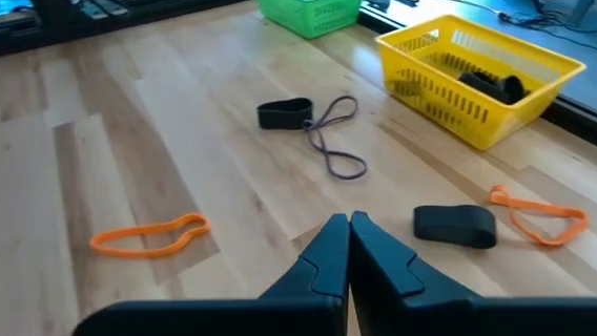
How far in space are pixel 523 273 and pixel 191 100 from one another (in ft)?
1.107

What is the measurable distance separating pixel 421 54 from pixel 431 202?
0.197 metres

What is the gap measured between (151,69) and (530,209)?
427 mm

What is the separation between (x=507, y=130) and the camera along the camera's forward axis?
0.280m

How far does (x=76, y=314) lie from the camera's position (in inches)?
8.26

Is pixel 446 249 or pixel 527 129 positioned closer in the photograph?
pixel 446 249

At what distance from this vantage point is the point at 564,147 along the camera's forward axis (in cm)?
28.7

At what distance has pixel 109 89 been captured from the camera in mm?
400

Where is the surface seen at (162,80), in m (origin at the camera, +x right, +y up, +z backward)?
(-0.159, 0.103, -0.410)

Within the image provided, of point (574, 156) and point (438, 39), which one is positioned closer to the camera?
point (574, 156)

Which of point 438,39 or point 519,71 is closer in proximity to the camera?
point 519,71

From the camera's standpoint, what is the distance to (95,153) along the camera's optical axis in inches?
12.53

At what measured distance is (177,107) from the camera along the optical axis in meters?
0.366

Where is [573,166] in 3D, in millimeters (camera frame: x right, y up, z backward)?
(230, 1, -271)

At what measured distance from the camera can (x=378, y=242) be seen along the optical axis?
3.16 inches

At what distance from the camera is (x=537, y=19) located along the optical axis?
7.992 ft

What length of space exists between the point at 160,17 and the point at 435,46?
42.0cm
